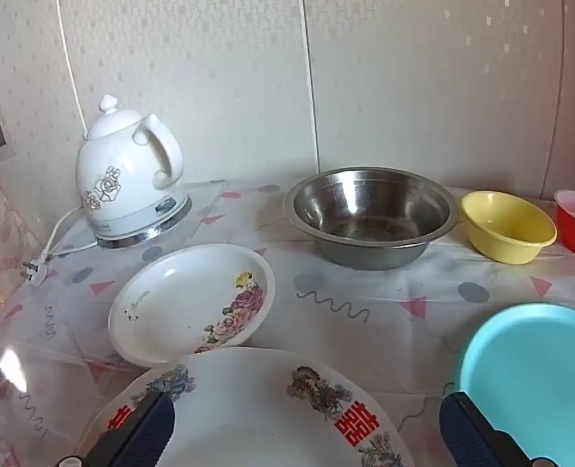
Find the real distance, not the image one, between the spot at 340,74 and the spot at 199,84. Roughly is fine. Answer in a sentence.
From the spot at 340,74 to the spot at 199,84 it is 204 millimetres.

Let me check the distance from the spot at 335,45 to the spot at 140,61. Roughly is fine. Answer in a sentence.
The direct distance between the spot at 335,45 and the spot at 140,61 works out to 291 millimetres.

Which is farther from the spot the photo was taken from, the spot at 29,174 or the spot at 335,45? Answer in a sentence.
Of the two, the spot at 29,174 and the spot at 335,45, the farther is the spot at 29,174.

Compute the depth of the spot at 340,74 in camera coordinates. Roughly is fine. Answer in a sentence.
The z-distance from the camera to the spot at 340,74 is 439 millimetres.

What's the z-distance of the spot at 140,61 from the camera? Roughly is fine. Answer in a sentence.
From the lens, the spot at 140,61 is about 449 millimetres away.

distance camera the spot at 51,155
Roughly is fine. Answer in a sentence.
By my estimate, the spot at 51,155 is 545 millimetres from the camera.

